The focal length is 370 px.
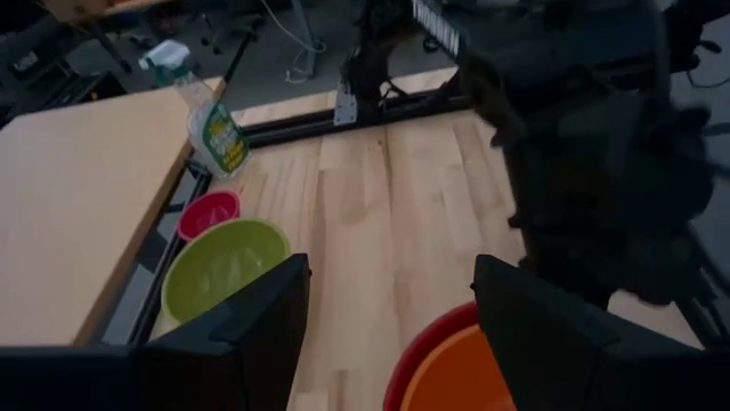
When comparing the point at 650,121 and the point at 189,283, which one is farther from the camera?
the point at 189,283

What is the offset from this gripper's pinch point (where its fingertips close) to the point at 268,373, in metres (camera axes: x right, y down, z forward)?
(-0.029, 0.012, -0.039)

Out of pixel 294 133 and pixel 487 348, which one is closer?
pixel 487 348

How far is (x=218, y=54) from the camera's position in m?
3.530

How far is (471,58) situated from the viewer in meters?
0.271

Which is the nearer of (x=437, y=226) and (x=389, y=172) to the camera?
(x=437, y=226)

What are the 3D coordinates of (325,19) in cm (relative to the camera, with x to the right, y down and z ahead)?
(-40.7, -182.6, 354.0)

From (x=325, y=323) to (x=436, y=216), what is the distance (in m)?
0.246

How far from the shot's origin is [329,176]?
0.736m

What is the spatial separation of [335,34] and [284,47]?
47.5cm

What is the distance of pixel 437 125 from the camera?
2.546 feet

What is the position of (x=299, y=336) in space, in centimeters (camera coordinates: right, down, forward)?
(-1.7, 3.2, 9.3)

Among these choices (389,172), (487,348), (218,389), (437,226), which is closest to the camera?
(218,389)

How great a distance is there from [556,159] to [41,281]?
0.825 metres

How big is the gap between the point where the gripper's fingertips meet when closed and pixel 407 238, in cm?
48.9

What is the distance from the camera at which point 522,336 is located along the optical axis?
0.081 metres

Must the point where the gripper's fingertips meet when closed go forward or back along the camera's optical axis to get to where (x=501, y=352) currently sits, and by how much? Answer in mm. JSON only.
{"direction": "back", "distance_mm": 19}

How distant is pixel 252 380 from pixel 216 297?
1.795 ft

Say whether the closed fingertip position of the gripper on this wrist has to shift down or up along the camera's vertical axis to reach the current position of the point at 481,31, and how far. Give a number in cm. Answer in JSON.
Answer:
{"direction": "up", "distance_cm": 15.9}

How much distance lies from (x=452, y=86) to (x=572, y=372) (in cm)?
77.8

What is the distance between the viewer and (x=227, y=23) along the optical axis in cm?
367.7

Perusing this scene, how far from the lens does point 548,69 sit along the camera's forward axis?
253 mm

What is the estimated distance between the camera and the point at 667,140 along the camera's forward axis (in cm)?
20.3

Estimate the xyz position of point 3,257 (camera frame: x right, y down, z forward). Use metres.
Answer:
(-0.708, 0.093, 0.712)

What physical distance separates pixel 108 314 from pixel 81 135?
0.650 meters

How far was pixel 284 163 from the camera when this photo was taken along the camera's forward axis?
0.792m

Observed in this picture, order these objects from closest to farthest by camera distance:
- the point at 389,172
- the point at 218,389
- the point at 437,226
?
1. the point at 218,389
2. the point at 437,226
3. the point at 389,172
